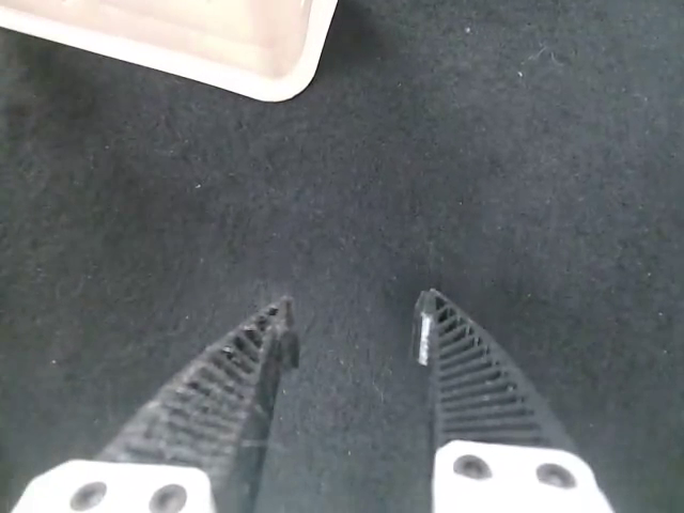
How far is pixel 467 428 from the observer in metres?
0.09

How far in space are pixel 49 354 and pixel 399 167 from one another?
0.508 feet

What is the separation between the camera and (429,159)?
198 mm

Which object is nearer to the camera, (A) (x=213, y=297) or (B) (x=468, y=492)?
(B) (x=468, y=492)

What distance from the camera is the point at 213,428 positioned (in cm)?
8.9

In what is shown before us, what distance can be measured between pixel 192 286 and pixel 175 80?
3.38 inches

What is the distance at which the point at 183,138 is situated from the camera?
0.650 feet

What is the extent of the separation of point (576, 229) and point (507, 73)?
0.232ft

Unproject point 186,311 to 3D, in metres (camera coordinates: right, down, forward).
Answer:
(-0.058, 0.024, 0.189)

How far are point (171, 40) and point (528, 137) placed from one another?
15.2 centimetres

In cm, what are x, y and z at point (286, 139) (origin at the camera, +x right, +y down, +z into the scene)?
(-2.0, -4.5, 19.9)

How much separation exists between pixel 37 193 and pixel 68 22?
7.2 centimetres

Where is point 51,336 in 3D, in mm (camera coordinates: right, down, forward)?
(-109, 33, 188)

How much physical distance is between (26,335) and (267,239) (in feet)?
0.33

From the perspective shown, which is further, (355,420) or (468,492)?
(355,420)

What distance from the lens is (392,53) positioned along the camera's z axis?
0.20 m

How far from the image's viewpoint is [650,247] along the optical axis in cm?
19.4

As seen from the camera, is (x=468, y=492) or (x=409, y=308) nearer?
(x=468, y=492)

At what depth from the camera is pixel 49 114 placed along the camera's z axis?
0.654ft

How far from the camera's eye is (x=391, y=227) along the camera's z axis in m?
0.19

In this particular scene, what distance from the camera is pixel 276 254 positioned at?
0.19 metres
